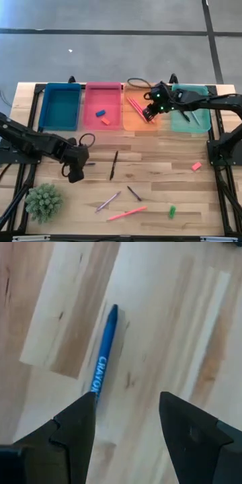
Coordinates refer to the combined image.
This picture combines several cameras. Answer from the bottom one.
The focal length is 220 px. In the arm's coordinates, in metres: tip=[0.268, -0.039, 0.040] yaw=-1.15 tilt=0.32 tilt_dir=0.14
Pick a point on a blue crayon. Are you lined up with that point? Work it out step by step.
Blue crayon: pixel (101, 359)
Going straight down, the gripper lands at: (119, 387)
Error right in the image: about -0.013 m
Error up in the image: about 0.021 m
Image right, in the arm's axes = (cos(yaw), sin(yaw)) = (cos(-1.15), sin(-1.15)) = (0.408, -0.913)
Image up, in the arm's axes = (-sin(yaw), cos(yaw)) = (0.913, 0.408)
Move = error right * image right + error up * image up = -0.013 * (0.408, -0.913) + 0.021 * (0.913, 0.408) = (0.014, 0.020) m
Goal = tip + move = (0.268, -0.039) + (0.014, 0.020) = (0.282, -0.019) m
Length of the move = sqrt(0.014^2 + 0.020^2) = 0.024 m
Lined up (within 0.02 m)? 0.024 >= 0.02, so no
